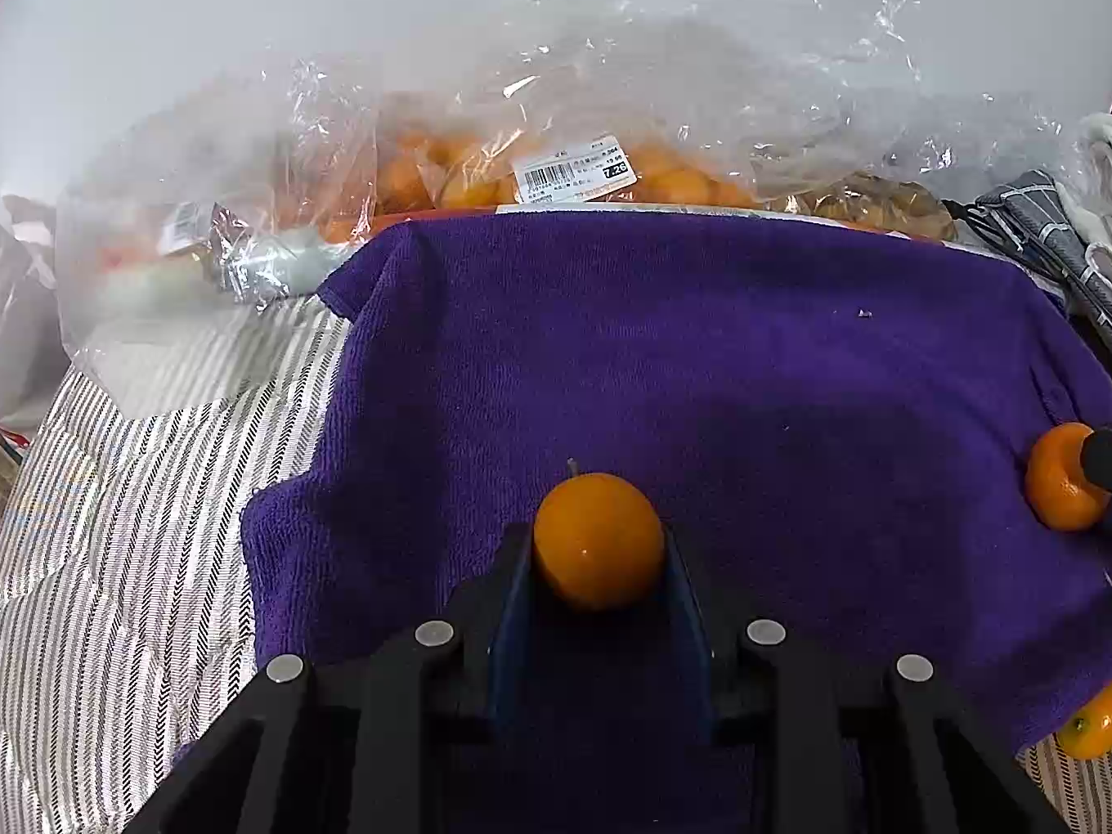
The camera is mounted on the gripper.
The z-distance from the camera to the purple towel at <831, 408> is 169 mm.
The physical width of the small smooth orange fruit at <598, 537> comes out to 29 mm.
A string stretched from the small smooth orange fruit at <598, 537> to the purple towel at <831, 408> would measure 110 mm.
